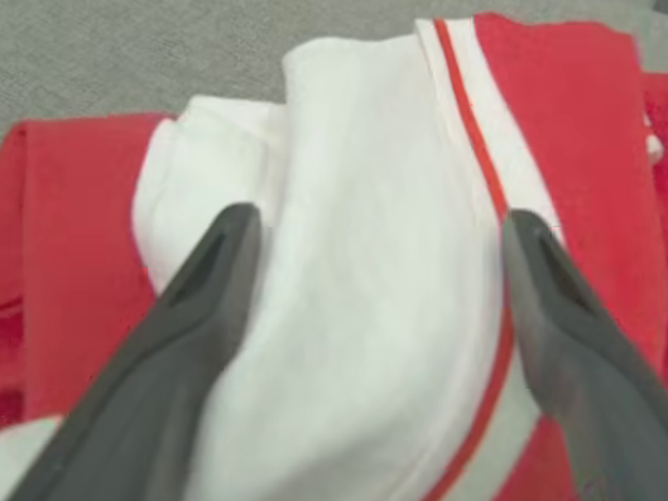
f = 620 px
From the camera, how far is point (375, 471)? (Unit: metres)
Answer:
It's about 0.087 metres away.
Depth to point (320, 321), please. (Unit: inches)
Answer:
About 3.7 inches.
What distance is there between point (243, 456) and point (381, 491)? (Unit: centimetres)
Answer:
approx 2.0 centimetres
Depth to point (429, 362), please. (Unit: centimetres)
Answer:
9.2 centimetres from the camera.
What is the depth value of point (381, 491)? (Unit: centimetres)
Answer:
About 8.7 centimetres.
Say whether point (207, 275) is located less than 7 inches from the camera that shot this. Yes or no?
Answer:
Yes
